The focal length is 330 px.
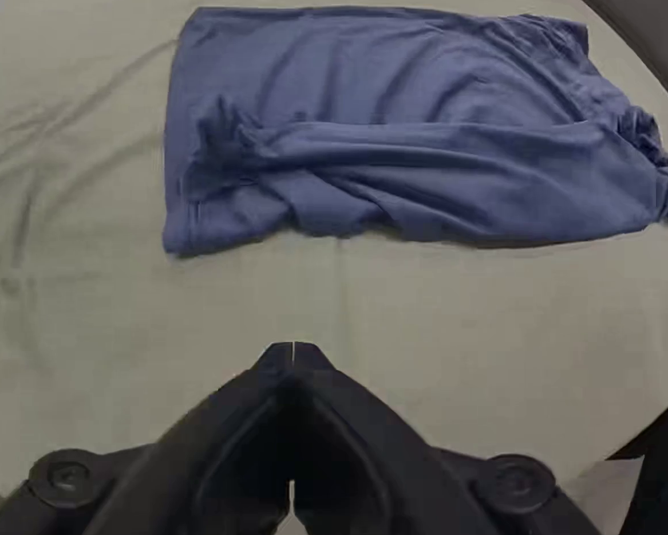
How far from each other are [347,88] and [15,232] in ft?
1.136

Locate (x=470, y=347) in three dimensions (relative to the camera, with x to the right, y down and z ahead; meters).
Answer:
(0.096, 0.059, 0.218)

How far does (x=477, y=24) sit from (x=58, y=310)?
59.4cm

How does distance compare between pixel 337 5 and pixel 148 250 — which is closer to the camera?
pixel 148 250

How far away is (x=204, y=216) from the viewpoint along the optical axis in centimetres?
22.2

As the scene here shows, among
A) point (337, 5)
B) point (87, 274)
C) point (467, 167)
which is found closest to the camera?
point (87, 274)

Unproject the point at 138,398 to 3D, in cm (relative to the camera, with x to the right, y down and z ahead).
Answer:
(-12.3, 9.2, 18.0)

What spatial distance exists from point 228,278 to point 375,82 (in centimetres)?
23.7

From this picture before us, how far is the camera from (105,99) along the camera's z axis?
0.252m

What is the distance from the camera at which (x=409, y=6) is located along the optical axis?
1.230 feet

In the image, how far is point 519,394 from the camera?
0.210 metres

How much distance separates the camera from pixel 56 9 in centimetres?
32.9

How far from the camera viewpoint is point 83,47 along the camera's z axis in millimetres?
283

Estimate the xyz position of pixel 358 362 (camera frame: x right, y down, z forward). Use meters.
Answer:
(0.016, 0.061, 0.207)

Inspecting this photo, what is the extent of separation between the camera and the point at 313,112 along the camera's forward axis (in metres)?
0.264

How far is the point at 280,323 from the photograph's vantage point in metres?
0.209

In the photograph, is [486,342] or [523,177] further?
[523,177]

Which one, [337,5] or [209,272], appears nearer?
[209,272]

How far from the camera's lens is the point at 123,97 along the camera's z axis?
0.256 m

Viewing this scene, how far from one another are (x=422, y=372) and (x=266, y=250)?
0.135 meters

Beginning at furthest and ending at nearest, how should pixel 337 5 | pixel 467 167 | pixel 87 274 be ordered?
pixel 337 5, pixel 467 167, pixel 87 274

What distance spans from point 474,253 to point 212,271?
0.641ft

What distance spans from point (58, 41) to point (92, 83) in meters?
0.198
